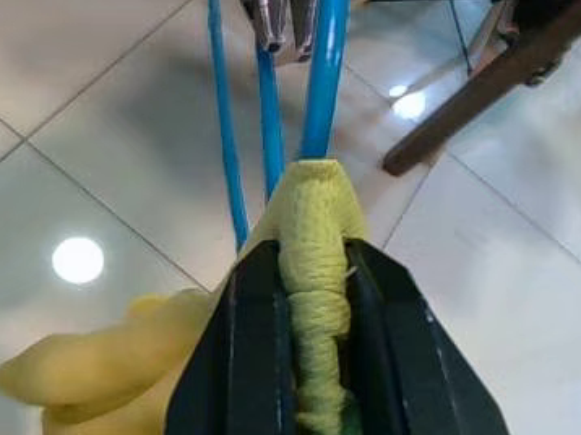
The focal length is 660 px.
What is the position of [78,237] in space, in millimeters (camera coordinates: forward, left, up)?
(872, 286, -27)

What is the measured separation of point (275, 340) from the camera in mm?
79

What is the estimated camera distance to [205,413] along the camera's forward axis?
0.239ft

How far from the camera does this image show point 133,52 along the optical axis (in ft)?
3.284

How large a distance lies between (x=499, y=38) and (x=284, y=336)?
978 mm

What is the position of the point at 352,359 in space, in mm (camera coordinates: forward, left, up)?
(87, -8, -18)

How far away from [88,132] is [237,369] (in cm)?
91.1

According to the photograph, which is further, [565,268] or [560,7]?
[565,268]

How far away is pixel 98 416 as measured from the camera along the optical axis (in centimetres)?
14.1

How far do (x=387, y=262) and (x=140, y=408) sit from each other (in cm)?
6.6

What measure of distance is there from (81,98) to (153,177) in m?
0.160

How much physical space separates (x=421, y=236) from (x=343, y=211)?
39.12 inches

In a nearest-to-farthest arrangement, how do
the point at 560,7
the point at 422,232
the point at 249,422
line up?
1. the point at 249,422
2. the point at 560,7
3. the point at 422,232

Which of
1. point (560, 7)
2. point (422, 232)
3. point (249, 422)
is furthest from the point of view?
point (422, 232)

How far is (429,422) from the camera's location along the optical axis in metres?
0.073

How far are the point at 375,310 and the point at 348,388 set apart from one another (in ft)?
0.035

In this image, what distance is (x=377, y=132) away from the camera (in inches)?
44.15

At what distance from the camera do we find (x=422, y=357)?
7.9 cm

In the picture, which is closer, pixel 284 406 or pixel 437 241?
pixel 284 406

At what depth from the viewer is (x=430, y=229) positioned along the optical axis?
1.083 m

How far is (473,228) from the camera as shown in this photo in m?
1.118

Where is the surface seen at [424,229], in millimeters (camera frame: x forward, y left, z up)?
(1079, -215, -18)

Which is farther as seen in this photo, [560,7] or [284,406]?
[560,7]
